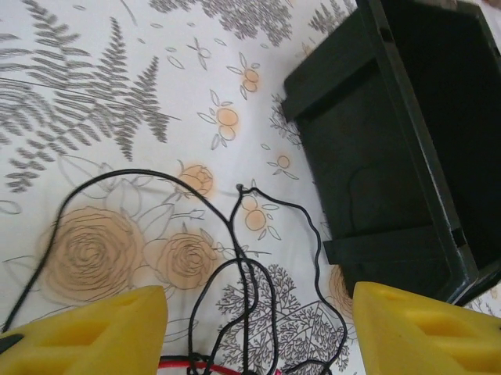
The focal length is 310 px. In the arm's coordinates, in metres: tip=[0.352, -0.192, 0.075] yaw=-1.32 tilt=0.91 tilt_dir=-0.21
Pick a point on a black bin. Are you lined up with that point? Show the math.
Black bin: at (394, 101)
Going straight down, the gripper lands at: (197, 297)
Error right in the picture: about 0.060 m
Error up in the picture: about 0.080 m
Picture right, in the arm's axes = (cos(yaw), sin(yaw)) = (cos(-1.32), sin(-1.32)) = (0.248, -0.969)
Picture up, in the arm's axes = (-sin(yaw), cos(yaw)) = (0.969, 0.248)
Move = error right * picture right + error up * picture up = 0.060 * (0.248, -0.969) + 0.080 * (0.969, 0.248) = (0.092, -0.038) m
Target = tip + move = (0.352, -0.192) + (0.092, -0.038) = (0.444, -0.230) m
Length of the move = sqrt(0.092^2 + (-0.038)^2) = 0.100 m
Lined up (within 0.02 m)? 0.100 >= 0.02, so no
